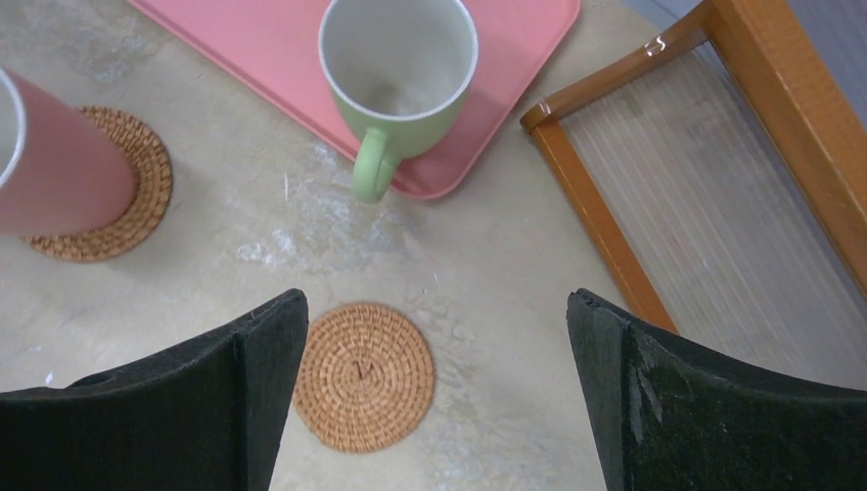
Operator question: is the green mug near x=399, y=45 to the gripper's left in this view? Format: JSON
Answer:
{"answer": true}
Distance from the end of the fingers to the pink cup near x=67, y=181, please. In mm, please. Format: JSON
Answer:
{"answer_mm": 213}
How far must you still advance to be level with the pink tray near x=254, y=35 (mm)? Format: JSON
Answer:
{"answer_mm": 241}
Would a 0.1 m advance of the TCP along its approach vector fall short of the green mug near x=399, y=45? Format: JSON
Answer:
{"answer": true}
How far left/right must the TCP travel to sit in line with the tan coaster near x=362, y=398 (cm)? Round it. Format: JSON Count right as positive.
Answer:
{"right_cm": -5}
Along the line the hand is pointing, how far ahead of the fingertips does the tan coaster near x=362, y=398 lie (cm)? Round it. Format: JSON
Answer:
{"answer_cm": 3}
